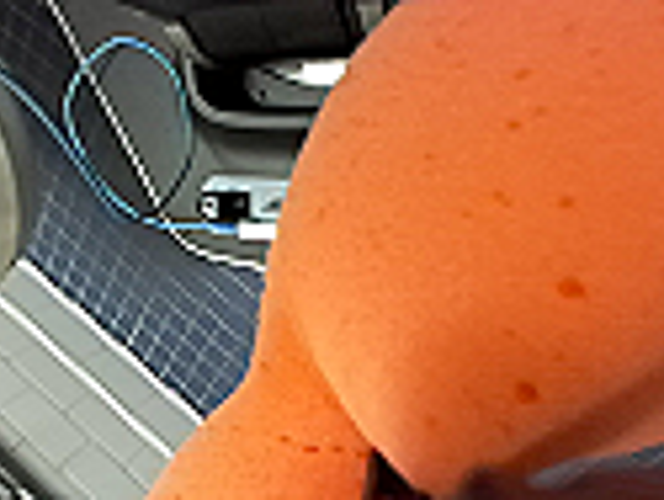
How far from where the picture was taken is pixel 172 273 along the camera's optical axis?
0.913 meters

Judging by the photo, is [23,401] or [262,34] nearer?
[262,34]

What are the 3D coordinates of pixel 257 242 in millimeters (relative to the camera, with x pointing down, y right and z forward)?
(-7, -68, 429)

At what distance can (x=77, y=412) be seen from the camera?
36.04 inches

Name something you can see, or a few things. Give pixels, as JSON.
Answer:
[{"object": "sponge", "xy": [544, 242]}]

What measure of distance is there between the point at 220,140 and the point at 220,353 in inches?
23.29

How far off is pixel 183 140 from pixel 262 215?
0.395 ft

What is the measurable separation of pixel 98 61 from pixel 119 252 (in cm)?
56.2

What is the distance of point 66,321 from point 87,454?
306mm

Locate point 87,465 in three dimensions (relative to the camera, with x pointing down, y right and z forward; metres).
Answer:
(0.400, -0.453, 0.859)

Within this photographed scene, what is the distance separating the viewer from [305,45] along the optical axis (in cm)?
33.1

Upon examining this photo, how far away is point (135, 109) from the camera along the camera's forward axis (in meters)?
0.462

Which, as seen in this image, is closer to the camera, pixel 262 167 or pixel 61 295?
pixel 262 167

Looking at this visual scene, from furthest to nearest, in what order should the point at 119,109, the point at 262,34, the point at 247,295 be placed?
the point at 247,295 → the point at 119,109 → the point at 262,34

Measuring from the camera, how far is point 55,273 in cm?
105.3

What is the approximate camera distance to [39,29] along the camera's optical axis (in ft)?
2.895

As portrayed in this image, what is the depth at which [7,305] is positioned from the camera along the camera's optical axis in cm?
99.8

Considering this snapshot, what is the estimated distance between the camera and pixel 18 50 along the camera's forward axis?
918 mm
